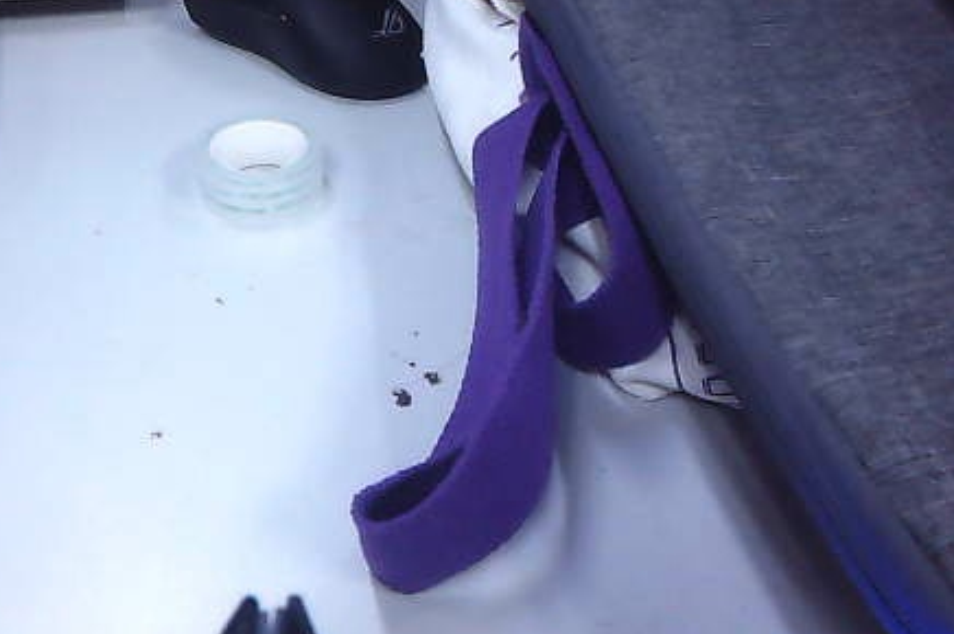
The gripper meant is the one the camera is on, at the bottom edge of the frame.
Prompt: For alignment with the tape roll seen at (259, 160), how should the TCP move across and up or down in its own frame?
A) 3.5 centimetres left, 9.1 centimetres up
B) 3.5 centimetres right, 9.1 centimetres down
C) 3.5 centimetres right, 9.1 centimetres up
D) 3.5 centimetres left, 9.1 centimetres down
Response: D) 3.5 centimetres left, 9.1 centimetres down

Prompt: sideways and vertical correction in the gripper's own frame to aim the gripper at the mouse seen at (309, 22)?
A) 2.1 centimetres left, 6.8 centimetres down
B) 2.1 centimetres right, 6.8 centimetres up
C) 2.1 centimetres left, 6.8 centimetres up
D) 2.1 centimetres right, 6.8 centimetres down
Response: A) 2.1 centimetres left, 6.8 centimetres down

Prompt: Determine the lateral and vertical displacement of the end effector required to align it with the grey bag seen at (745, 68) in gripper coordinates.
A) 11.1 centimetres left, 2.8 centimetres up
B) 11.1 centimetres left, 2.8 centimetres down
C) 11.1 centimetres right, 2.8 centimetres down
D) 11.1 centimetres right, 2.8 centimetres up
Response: C) 11.1 centimetres right, 2.8 centimetres down

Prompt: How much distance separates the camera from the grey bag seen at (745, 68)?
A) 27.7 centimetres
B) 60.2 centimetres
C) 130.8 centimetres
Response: A) 27.7 centimetres

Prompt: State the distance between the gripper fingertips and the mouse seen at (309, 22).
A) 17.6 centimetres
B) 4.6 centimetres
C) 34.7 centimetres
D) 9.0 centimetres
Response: C) 34.7 centimetres

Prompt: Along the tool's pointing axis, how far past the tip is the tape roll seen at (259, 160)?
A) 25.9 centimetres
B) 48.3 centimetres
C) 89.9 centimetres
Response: A) 25.9 centimetres

